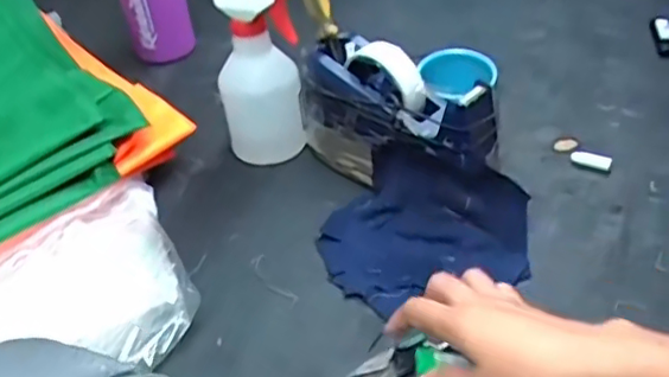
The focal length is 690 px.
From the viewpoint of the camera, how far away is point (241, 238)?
2.054 ft

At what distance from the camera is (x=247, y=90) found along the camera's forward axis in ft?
2.161

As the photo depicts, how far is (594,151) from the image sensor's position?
643 millimetres

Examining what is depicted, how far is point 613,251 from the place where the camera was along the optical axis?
1.841 feet

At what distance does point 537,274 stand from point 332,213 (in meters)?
0.184

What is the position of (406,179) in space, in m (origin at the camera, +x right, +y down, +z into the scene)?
(0.062, -0.008, 0.590)

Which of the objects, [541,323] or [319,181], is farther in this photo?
[319,181]

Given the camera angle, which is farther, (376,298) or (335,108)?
(335,108)

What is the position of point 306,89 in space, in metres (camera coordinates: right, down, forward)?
(-0.027, -0.095, 0.661)

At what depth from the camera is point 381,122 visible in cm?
60.6

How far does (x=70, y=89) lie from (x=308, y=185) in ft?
0.777

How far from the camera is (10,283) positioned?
56.6cm

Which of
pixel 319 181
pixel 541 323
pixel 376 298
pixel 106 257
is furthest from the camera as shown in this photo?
pixel 319 181

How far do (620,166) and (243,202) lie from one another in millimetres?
357

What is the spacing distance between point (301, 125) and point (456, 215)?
0.195 meters

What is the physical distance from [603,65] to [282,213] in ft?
1.381

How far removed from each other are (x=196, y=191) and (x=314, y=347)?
0.737ft

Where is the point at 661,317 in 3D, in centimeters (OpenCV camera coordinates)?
(24.4, 9.6, 51.3)

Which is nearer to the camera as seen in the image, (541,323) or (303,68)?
(541,323)

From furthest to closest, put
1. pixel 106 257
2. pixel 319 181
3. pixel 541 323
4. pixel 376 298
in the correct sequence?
1. pixel 319 181
2. pixel 106 257
3. pixel 376 298
4. pixel 541 323

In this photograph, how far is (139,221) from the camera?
24.78 inches

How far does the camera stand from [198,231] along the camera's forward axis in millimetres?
626

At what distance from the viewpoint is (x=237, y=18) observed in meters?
0.622
